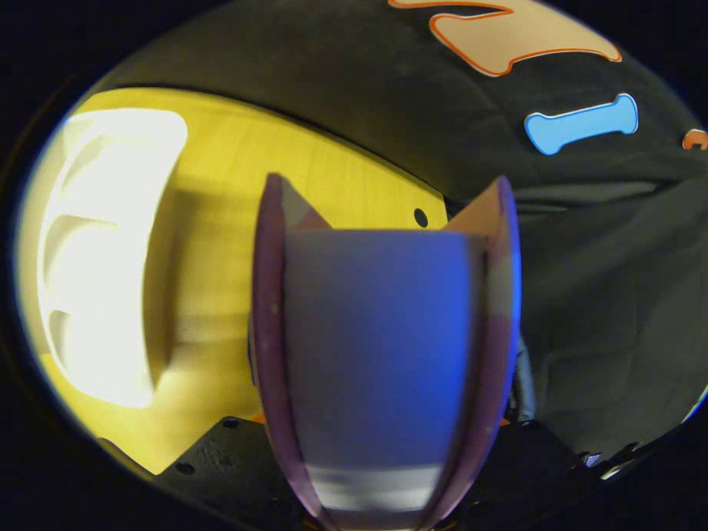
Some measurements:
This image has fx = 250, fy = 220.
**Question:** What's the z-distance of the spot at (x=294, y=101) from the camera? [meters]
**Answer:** approx. 0.30 meters

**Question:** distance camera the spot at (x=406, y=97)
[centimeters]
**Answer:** approx. 27 centimeters

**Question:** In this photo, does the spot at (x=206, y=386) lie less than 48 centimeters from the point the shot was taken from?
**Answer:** yep

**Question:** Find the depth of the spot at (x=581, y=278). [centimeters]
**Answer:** approx. 47 centimeters

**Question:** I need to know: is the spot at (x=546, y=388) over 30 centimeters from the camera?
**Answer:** yep

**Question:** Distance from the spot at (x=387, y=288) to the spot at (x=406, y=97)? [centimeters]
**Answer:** approx. 36 centimeters

